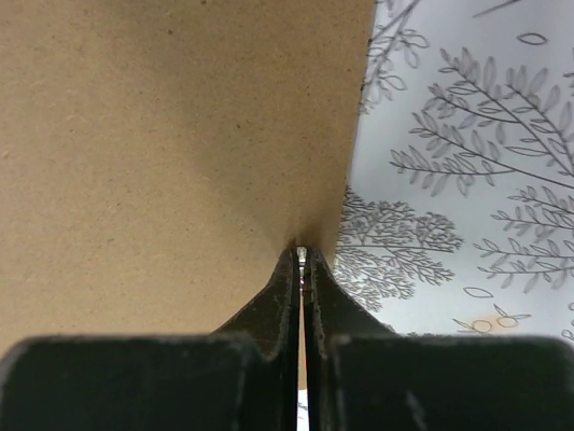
Prompt: how far away is the point at <226, 58> from the camera in this shot
Options: 111 millimeters | 982 millimeters | 230 millimeters | 475 millimeters
Response: 111 millimeters

Prompt: Say which is nearer to the lens: the point at <103, 284> or the point at <402, 224>.
Options: the point at <402, 224> | the point at <103, 284>
Response: the point at <402, 224>

Prompt: how far away is the point at <103, 284> from the point at <409, 154>
Options: 141 millimeters | 79 millimeters | 44 millimeters | 25 millimeters
Response: 141 millimeters

